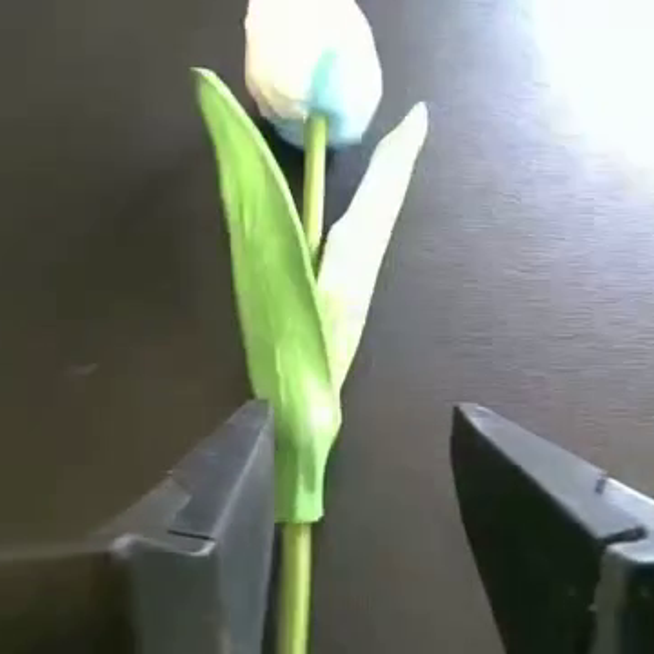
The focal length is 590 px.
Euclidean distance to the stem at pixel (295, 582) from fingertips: 0.032 m
